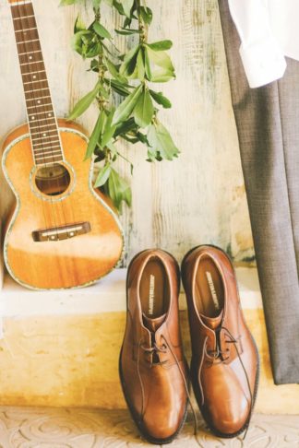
- Estimate depth: the white shirt cuff at (263, 62). Answer in meters.
- about 1.13 metres
- What depth would a depth sensor at the camera report for point (169, 318)? Answer in meters.
- about 1.26 metres
- Estimate the distance between the camera and the green leaf at (95, 135). Answer in meters.
- about 1.24 metres
- How distant is the brown leather dress shoe at (219, 342) from the white shirt cuff at (263, 62)? Answer in meters.
- about 0.44 metres
